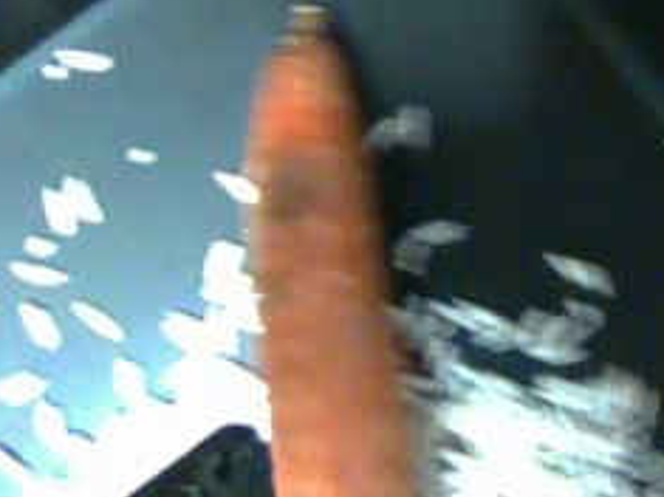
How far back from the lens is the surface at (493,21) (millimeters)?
Roughly 156 mm

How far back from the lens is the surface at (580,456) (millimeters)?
Roughly 158 mm

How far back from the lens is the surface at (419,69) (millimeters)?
Roughly 156 mm

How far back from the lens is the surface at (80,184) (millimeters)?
Roughly 158 mm

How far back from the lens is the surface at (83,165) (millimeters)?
Roughly 158 mm

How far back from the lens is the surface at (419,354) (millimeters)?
Roughly 158 mm

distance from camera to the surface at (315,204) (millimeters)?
Roughly 139 mm

